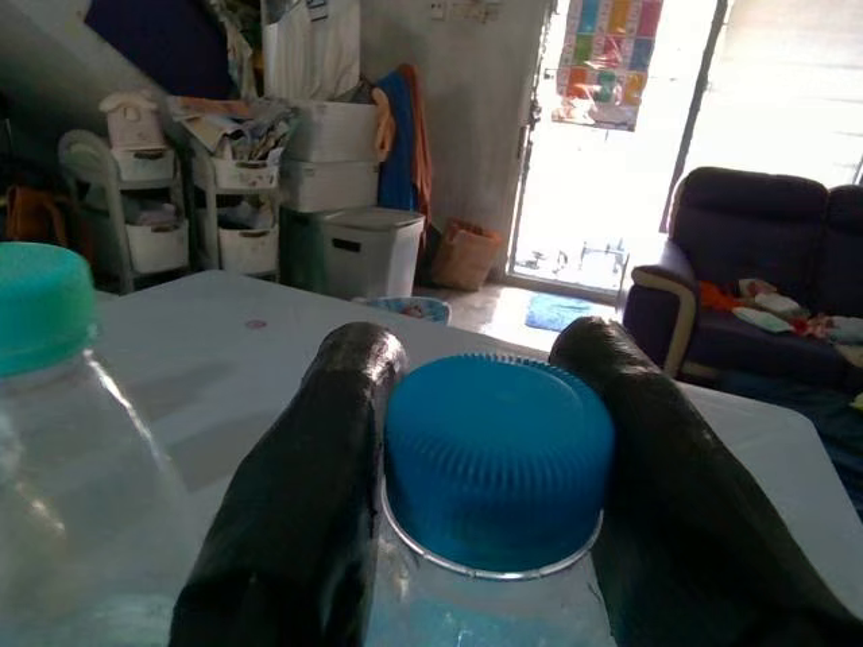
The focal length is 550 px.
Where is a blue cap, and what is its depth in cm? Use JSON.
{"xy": [499, 445], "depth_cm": 6.4}
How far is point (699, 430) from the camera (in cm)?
6.7
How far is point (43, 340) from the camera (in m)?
0.107
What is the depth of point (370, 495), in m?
0.064
